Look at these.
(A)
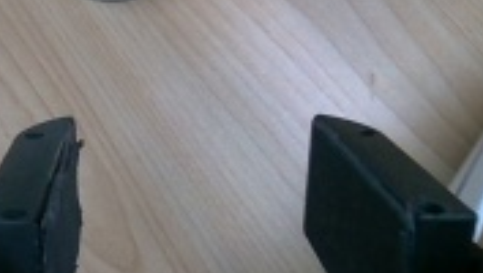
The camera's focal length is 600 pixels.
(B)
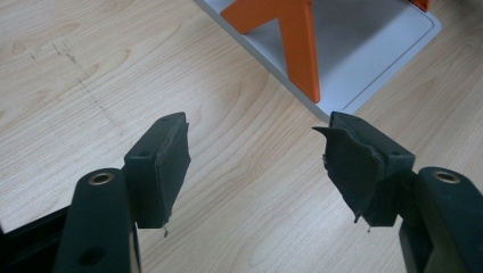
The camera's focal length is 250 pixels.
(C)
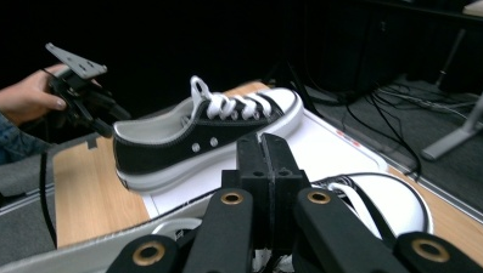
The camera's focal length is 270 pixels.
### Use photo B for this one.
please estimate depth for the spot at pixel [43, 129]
Depth: 20.3 centimeters.

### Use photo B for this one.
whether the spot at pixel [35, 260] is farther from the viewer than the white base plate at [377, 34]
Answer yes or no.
no

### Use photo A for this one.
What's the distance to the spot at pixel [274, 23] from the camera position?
Depth: 20.8 centimeters.

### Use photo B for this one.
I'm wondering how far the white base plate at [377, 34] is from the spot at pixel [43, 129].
Roughly 36.4 centimeters.

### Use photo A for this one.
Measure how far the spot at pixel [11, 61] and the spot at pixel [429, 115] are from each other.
Looks like 14.1 centimeters.

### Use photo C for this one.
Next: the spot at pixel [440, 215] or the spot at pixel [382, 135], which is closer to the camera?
The spot at pixel [440, 215] is closer to the camera.

